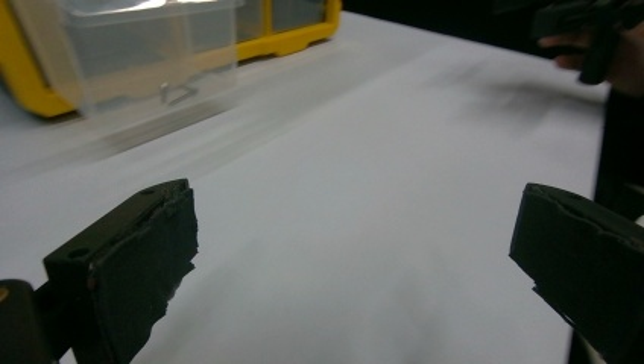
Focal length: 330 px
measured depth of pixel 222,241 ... 185 millimeters.
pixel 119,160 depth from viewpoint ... 233 millimeters.
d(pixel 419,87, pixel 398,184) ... 191 millimeters.
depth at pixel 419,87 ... 382 millimeters.
